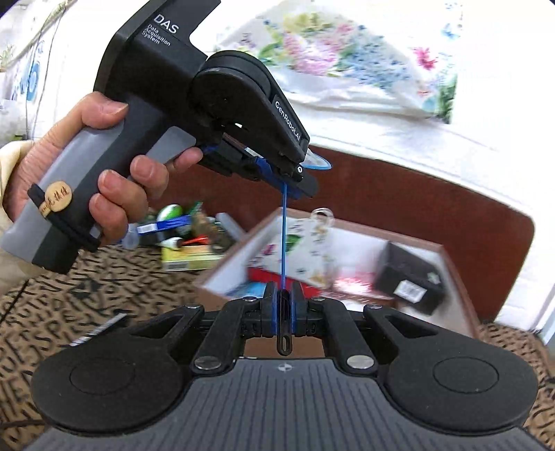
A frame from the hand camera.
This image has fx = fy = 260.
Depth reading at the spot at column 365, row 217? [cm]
43.1
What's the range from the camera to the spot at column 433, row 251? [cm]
39.3
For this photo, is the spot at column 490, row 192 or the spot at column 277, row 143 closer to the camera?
spot at column 277, row 143
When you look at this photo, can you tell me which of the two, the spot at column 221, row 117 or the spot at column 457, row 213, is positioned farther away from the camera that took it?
spot at column 457, row 213
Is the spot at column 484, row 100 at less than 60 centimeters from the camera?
yes
